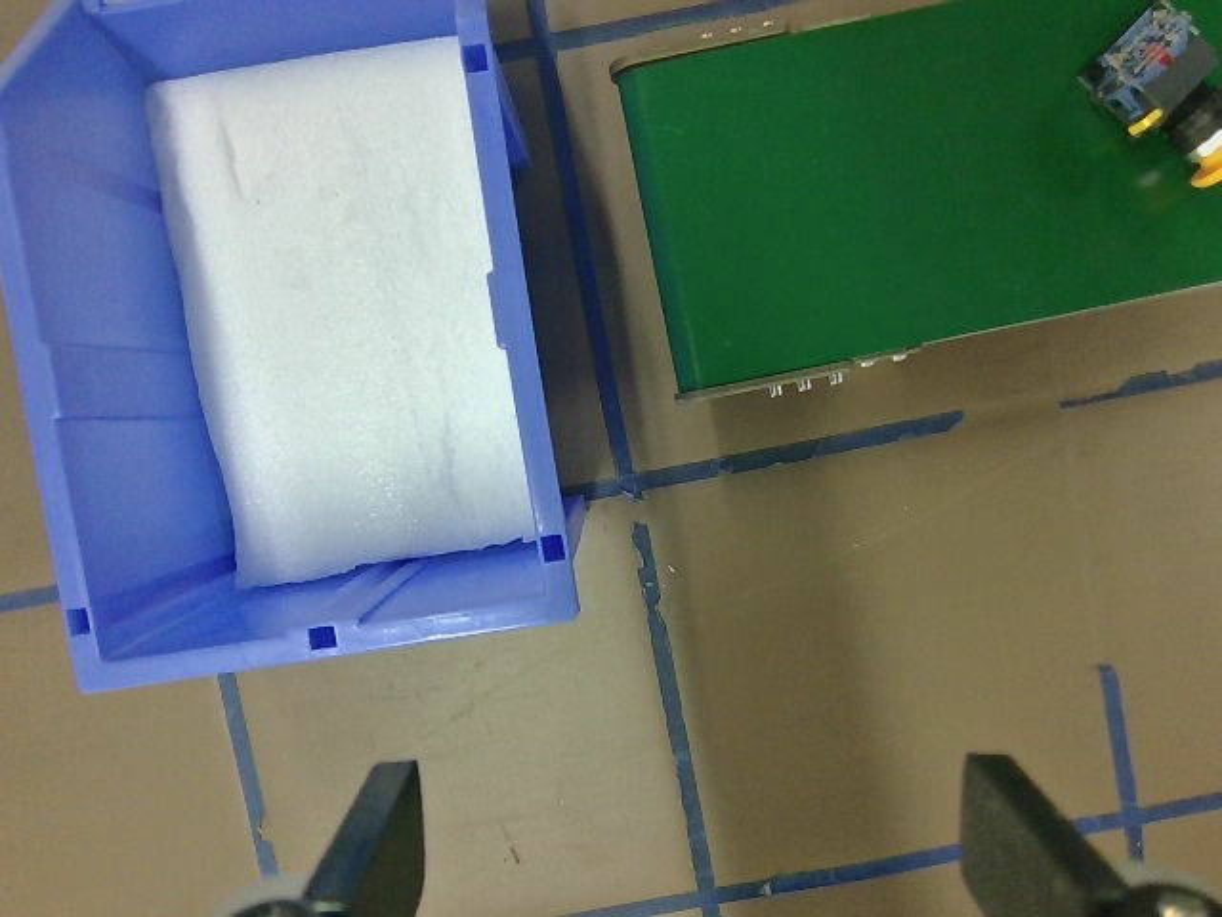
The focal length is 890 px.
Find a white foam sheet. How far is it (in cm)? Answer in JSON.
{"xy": [325, 201], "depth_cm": 44.3}
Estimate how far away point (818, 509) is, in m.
0.482
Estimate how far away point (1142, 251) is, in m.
0.403
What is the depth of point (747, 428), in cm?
47.9
